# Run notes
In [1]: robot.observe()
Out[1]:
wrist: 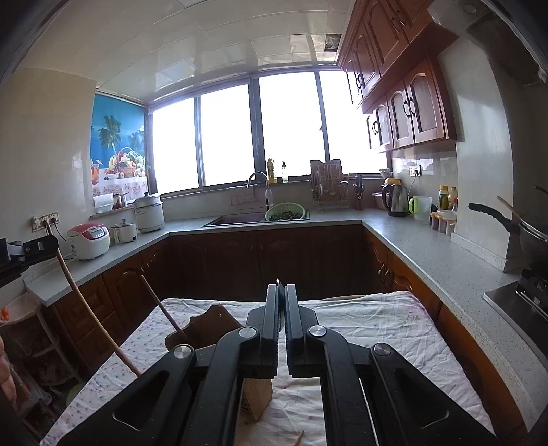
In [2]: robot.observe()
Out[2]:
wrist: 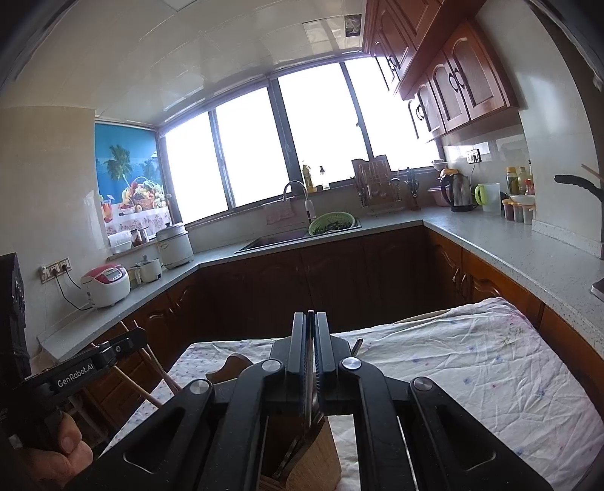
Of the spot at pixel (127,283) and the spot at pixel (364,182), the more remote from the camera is the spot at pixel (364,182).
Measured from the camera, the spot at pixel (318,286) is 1.36 m away.
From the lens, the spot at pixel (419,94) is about 1.12 m away.
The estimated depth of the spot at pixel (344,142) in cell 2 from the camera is 1.78 m.
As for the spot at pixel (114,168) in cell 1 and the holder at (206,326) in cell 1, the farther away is the spot at pixel (114,168) in cell 1.
